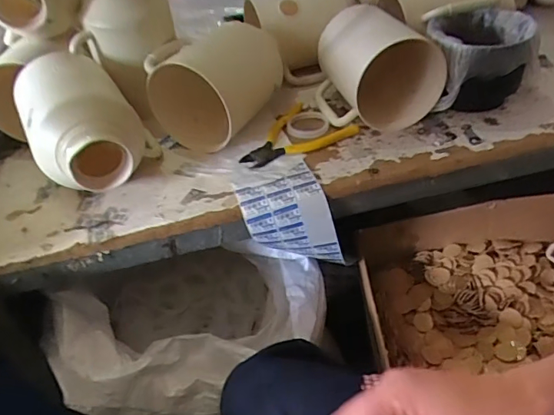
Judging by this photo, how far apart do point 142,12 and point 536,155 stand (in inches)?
25.99

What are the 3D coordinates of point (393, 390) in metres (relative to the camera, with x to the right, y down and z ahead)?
(0.074, 0.116, 0.295)

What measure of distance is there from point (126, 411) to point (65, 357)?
0.112 metres

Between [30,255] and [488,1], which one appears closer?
[30,255]

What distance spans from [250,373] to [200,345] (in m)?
0.143

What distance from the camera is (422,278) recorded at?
0.791 metres

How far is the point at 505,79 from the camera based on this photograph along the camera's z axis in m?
0.653

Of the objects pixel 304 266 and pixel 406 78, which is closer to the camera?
pixel 406 78

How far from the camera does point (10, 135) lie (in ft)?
2.410

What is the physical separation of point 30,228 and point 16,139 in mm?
211

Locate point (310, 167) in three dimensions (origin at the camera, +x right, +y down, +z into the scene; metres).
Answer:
(0.045, -0.055, 0.634)

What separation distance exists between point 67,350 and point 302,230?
0.347 meters

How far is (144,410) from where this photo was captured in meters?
0.634

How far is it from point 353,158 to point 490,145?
0.190 metres

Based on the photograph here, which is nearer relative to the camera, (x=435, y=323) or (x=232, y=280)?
(x=435, y=323)

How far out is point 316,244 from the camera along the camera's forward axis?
62.6cm

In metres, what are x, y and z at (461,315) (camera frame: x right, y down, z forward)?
(0.297, 0.174, 0.743)

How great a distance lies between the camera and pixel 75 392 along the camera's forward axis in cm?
64.0

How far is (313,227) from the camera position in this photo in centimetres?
60.3

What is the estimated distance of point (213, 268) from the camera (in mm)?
851

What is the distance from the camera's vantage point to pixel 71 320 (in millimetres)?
626

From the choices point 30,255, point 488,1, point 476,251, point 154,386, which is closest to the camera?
point 30,255

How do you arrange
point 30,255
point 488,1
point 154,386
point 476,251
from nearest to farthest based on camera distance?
point 30,255
point 154,386
point 488,1
point 476,251
